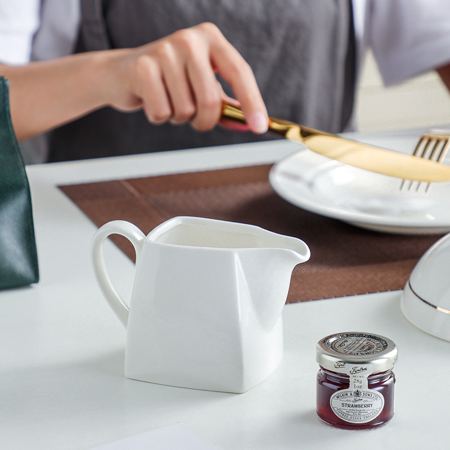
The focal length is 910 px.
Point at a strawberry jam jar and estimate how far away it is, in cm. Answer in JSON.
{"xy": [355, 379], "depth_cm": 46.3}
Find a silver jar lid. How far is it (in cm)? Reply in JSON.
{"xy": [356, 351], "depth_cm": 47.1}
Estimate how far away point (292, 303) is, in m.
0.620
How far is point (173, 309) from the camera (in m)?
0.497
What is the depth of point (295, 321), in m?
0.594
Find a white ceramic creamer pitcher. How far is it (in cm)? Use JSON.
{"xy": [203, 301], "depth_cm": 49.3}
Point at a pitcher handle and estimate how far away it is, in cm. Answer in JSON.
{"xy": [101, 265], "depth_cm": 54.1}
